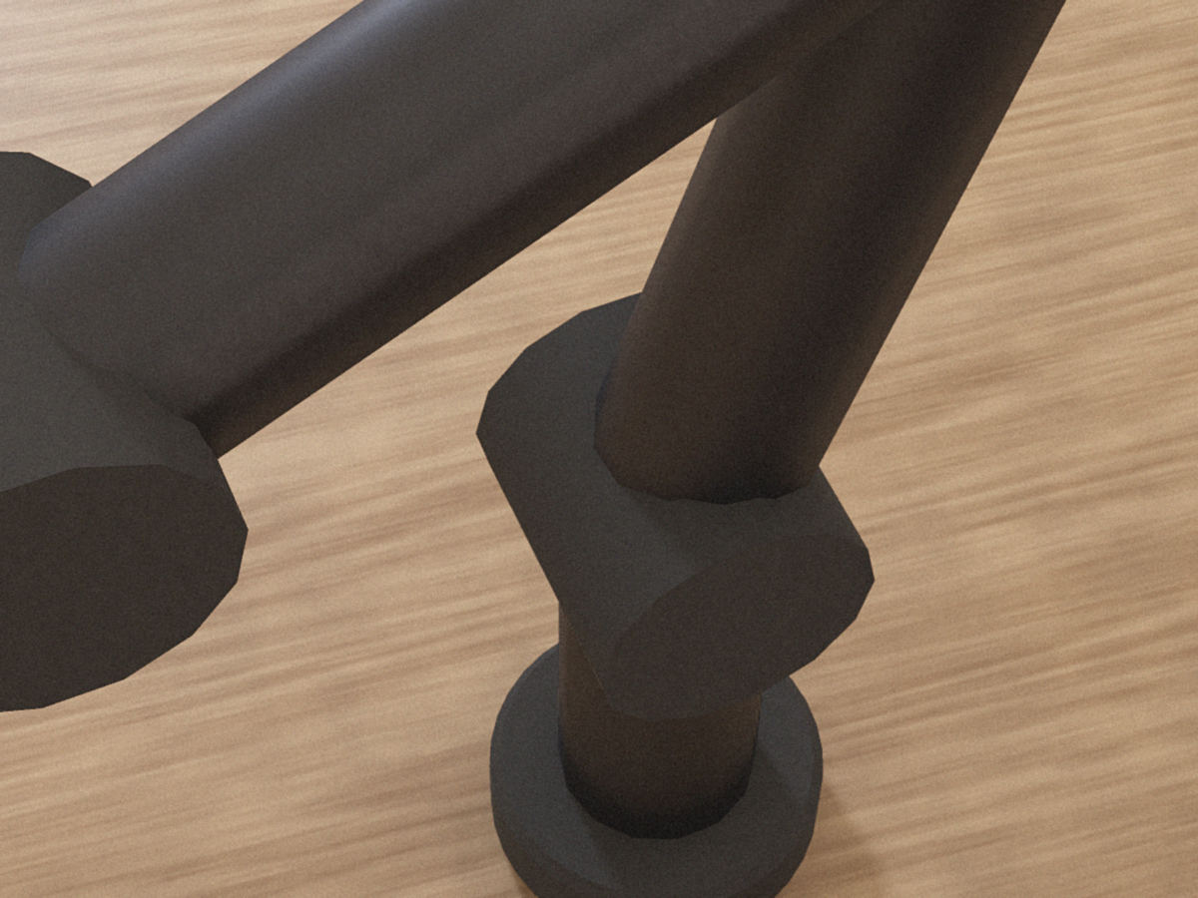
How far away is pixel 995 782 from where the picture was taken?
105.6cm

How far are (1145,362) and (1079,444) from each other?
54mm

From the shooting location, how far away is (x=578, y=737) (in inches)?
38.25

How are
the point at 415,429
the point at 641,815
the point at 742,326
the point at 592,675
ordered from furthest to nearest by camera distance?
the point at 415,429, the point at 641,815, the point at 592,675, the point at 742,326

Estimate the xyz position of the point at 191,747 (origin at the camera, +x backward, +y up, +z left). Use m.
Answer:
(-1.060, -0.114, 0.156)

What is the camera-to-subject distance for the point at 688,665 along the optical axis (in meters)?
0.866

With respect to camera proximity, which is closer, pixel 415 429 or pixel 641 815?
pixel 641 815

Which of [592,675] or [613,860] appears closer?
[592,675]

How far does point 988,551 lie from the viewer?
1.117m

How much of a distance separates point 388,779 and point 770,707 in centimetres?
14.8

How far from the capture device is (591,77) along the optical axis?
642 millimetres

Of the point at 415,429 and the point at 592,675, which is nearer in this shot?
the point at 592,675

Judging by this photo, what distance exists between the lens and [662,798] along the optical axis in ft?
3.203

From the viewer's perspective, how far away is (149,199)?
647mm

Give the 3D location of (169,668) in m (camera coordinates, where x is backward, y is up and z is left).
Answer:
(-1.081, -0.085, 0.167)

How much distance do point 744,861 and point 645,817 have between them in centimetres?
4.0

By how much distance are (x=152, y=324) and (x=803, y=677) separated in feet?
1.613

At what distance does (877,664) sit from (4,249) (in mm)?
516

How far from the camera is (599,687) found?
3.043 feet

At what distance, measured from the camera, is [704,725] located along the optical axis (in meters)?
0.939

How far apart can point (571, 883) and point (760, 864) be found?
68mm

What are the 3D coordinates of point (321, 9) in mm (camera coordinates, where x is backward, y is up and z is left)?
(-1286, 204, 128)

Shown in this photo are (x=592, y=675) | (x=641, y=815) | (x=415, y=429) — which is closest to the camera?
(x=592, y=675)
